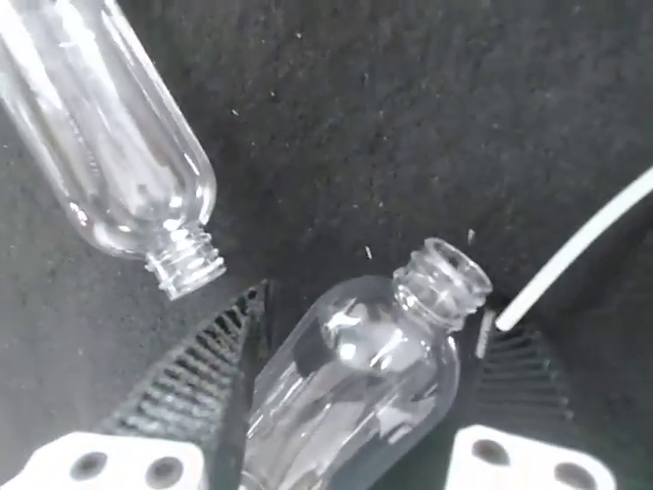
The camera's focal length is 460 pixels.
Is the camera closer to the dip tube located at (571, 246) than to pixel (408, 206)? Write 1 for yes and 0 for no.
1
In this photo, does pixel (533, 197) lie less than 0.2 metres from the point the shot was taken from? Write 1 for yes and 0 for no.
1
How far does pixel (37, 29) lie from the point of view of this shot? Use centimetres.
12.4 centimetres
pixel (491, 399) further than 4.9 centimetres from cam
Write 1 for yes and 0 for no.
1
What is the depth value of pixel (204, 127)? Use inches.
5.9 inches
